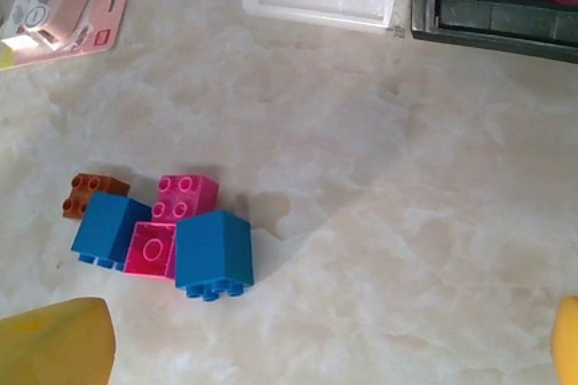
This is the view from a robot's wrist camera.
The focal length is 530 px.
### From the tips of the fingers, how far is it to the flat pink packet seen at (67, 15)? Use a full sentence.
The distance separating the flat pink packet seen at (67, 15) from the fingertips is 439mm.

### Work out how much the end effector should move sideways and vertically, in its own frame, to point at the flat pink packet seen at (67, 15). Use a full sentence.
To center the flat pink packet seen at (67, 15) on the tool axis, the gripper moves 224mm left and 37mm down.

